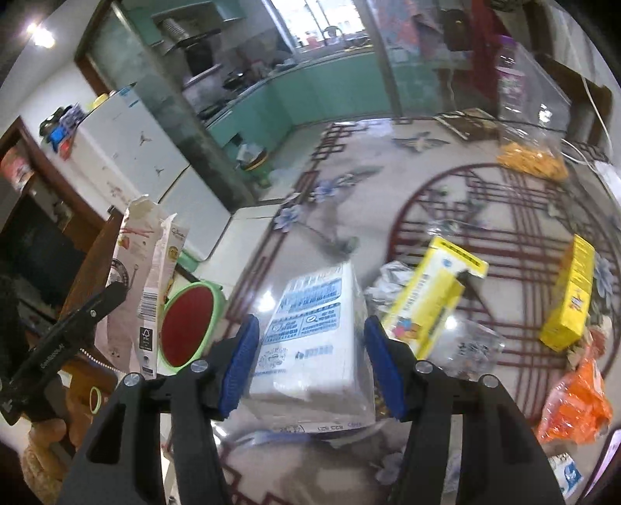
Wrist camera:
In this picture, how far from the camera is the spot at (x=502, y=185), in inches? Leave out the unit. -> 11.7
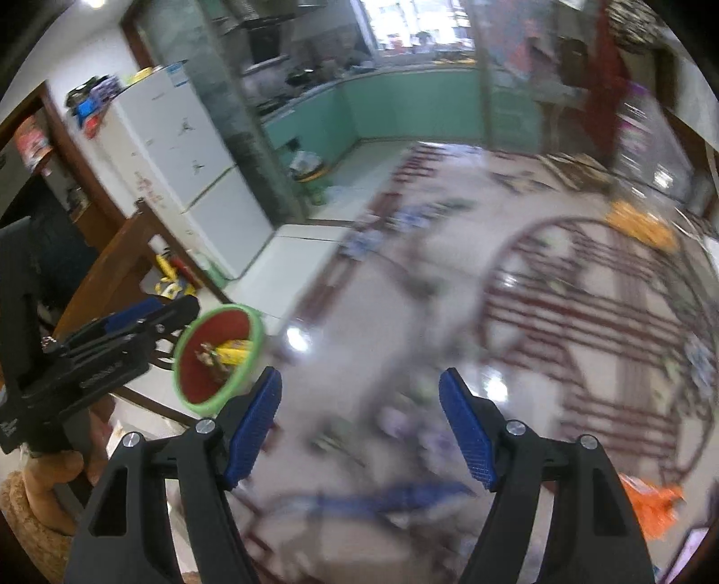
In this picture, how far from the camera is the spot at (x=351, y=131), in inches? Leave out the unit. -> 94.4
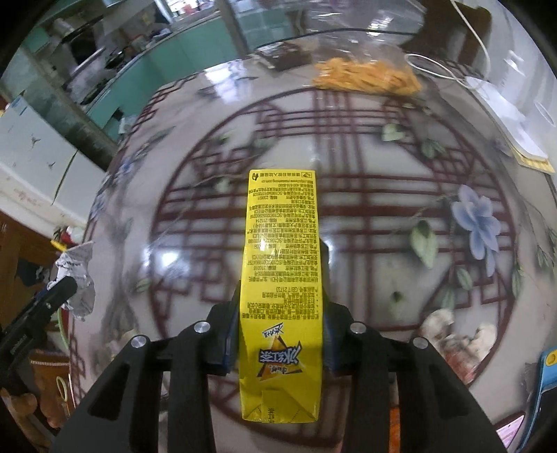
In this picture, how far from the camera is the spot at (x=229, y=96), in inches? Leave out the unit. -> 12.0
